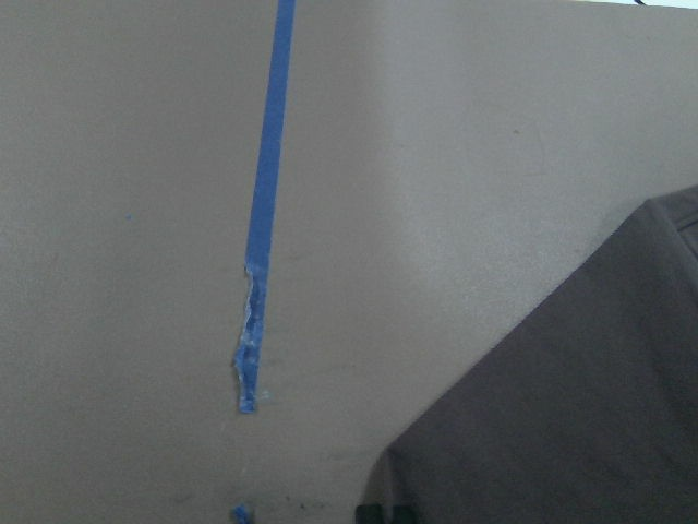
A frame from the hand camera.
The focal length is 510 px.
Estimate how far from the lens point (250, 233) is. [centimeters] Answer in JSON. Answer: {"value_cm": 21.5}
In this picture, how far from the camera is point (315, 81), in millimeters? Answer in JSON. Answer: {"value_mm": 266}
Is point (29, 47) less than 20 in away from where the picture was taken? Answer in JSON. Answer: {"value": true}
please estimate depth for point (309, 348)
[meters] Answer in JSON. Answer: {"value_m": 0.190}
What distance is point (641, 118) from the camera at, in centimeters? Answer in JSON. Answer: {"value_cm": 26.5}
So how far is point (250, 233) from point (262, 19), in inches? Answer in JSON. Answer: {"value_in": 5.9}
